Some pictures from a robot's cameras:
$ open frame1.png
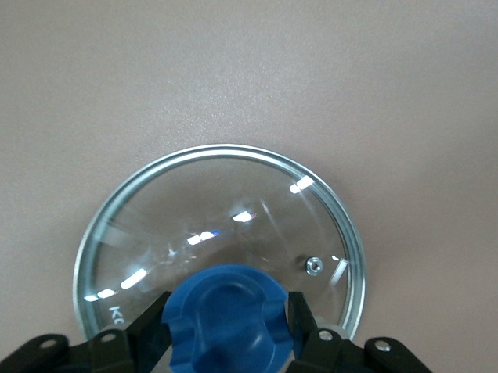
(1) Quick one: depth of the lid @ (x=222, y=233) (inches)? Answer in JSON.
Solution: {"result_in": 7.0}
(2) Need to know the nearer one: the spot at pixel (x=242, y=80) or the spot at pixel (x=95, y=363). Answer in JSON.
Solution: {"result": "spot at pixel (x=95, y=363)"}
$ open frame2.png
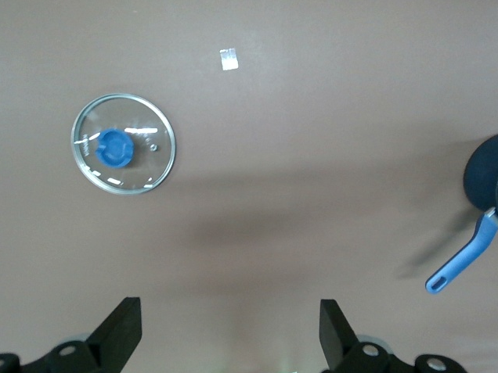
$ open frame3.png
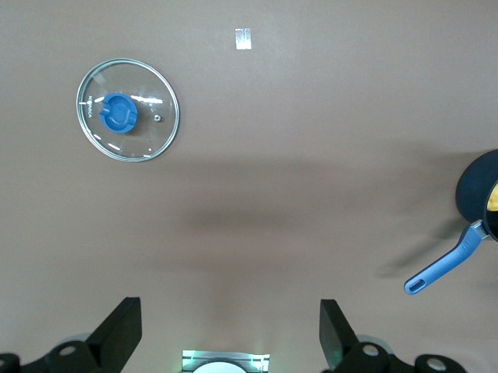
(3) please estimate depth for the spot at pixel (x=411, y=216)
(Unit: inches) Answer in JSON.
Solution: {"result_in": 23.3}
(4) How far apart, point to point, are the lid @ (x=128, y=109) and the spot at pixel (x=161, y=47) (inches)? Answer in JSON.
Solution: {"result_in": 4.6}
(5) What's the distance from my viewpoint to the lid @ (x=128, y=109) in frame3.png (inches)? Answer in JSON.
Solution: {"result_in": 19.2}
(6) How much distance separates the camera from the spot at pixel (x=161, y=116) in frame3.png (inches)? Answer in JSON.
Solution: {"result_in": 20.8}
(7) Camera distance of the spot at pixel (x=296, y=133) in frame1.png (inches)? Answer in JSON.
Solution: {"result_in": 7.4}
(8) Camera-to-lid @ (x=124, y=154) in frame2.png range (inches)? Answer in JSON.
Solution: {"result_in": 19.3}
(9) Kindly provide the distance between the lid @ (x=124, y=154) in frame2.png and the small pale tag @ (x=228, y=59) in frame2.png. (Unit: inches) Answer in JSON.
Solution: {"result_in": 9.0}
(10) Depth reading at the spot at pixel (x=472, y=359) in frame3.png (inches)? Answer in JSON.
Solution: {"result_in": 27.7}
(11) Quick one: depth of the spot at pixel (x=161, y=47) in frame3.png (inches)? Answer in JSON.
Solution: {"result_in": 19.5}
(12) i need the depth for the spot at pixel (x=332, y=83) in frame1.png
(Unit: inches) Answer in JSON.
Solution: {"result_in": 7.3}
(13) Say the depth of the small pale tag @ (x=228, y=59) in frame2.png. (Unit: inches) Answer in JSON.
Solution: {"result_in": 19.5}
